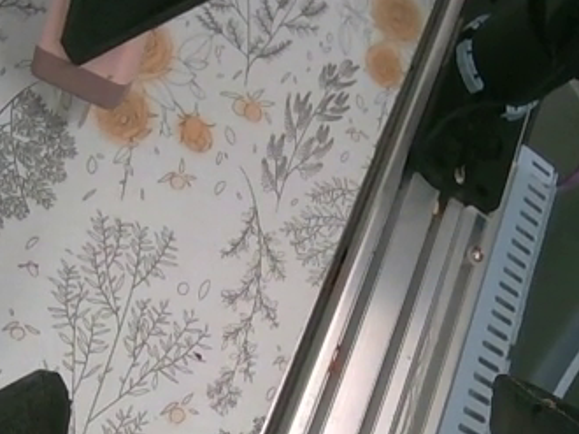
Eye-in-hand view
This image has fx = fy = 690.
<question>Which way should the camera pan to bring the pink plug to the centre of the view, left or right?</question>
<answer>Left</answer>
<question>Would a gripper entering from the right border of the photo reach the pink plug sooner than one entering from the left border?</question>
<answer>No</answer>
